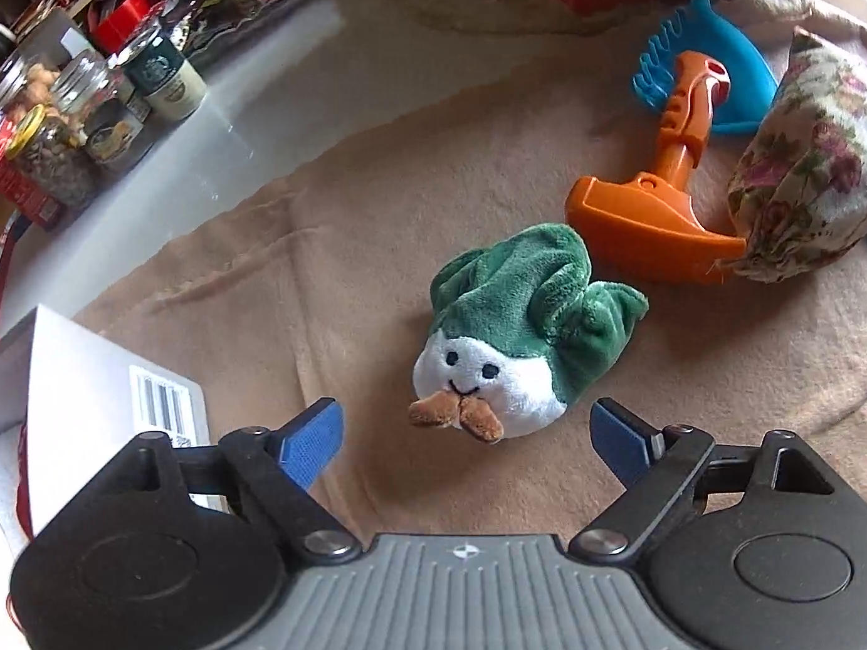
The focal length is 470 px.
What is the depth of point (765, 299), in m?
0.182
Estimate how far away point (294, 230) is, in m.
0.255
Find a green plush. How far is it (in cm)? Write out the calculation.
Pixel: (516, 346)
Edge pixels: (418, 426), (589, 255)
Apparent size = sqrt((589 - 418)**2 + (426 - 255)**2) = 242 px
Actual size ~ 8.1 cm
Distance from the camera = focal length * actual size / apparent size = 470 * 8.1 / 242 = 15.7 cm
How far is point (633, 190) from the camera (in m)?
0.180
